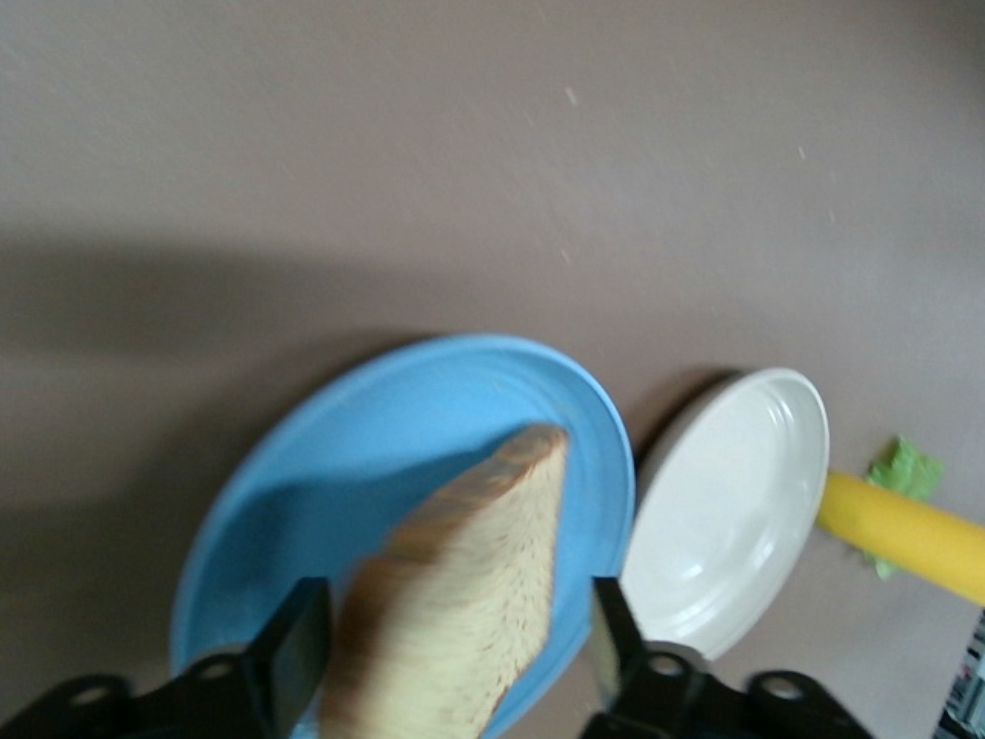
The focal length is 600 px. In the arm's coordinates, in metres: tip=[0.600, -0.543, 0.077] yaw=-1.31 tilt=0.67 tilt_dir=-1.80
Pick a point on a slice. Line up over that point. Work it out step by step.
Slice: pixel (447, 611)
Where the gripper would land: (460, 601)
Offset right in the image: about -0.006 m
Offset up in the image: about 0.002 m
Image right, in the arm's axes = (cos(yaw), sin(yaw)) = (cos(-1.31), sin(-1.31)) = (0.258, -0.966)
Image up, in the arm's axes = (-sin(yaw), cos(yaw)) = (0.966, 0.258)
Move = offset right * image right + offset up * image up = -0.006 * (0.258, -0.966) + 0.002 * (0.966, 0.258) = (0.000, 0.006) m
Target = tip + move = (0.600, -0.543) + (0.000, 0.006) = (0.600, -0.537) m
Distance to move = sqrt(0.000^2 + 0.006^2) = 0.006 m
Lined up before moving (within 0.02 m)? 0.006 < 0.02, so yes
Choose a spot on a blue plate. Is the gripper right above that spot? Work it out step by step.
Blue plate: pixel (316, 499)
Where the gripper would land: (460, 601)
Offset right in the image: about -0.016 m
Offset up in the image: about 0.000 m
Image right, in the arm's axes = (cos(yaw), sin(yaw)) = (cos(-1.31), sin(-1.31)) = (0.258, -0.966)
Image up, in the arm's axes = (-sin(yaw), cos(yaw)) = (0.966, 0.258)
Move = offset right * image right + offset up * image up = -0.016 * (0.258, -0.966) + 0.000 * (0.966, 0.258) = (-0.004, 0.015) m
Target = tip + move = (0.600, -0.543) + (-0.004, 0.015) = (0.596, -0.528) m
Distance to move = sqrt((-0.004)^2 + 0.015^2) = 0.016 m
Lined up (within 0.02 m)? 0.016 < 0.02, so yes
